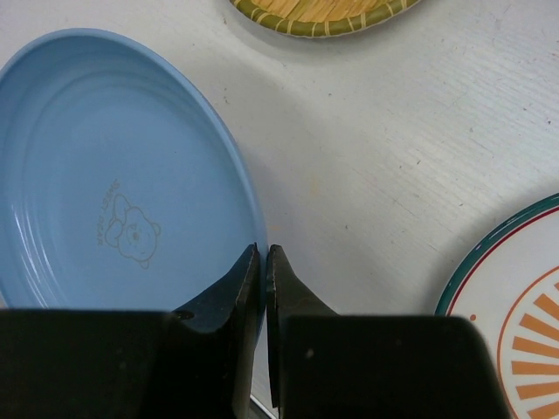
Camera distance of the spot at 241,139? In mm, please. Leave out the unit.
239
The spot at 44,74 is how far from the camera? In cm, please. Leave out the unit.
17.0
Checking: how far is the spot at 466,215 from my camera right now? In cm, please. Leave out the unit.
19.5
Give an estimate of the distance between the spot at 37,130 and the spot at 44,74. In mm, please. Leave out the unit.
35
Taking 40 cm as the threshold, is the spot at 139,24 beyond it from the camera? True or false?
False.
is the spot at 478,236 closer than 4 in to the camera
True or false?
False.
